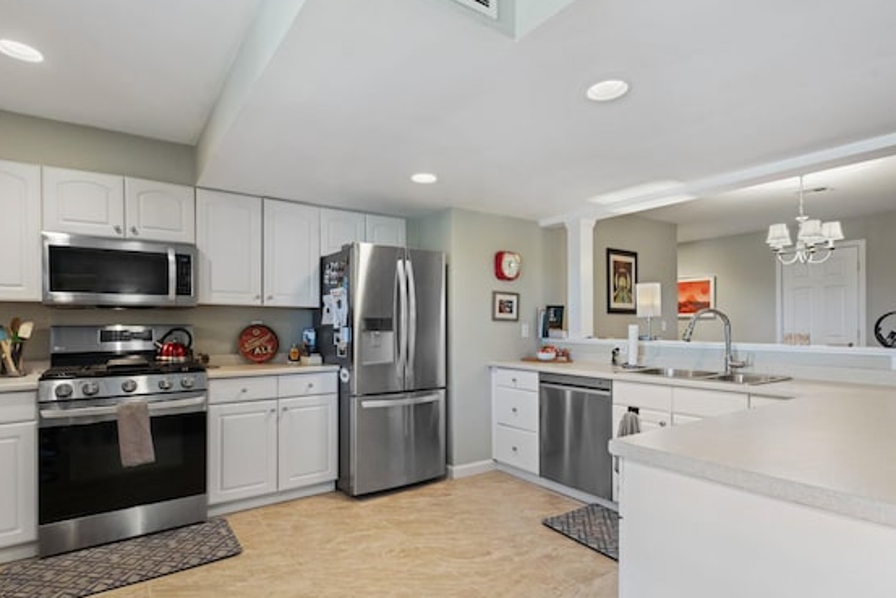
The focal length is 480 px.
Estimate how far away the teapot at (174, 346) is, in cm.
321.9
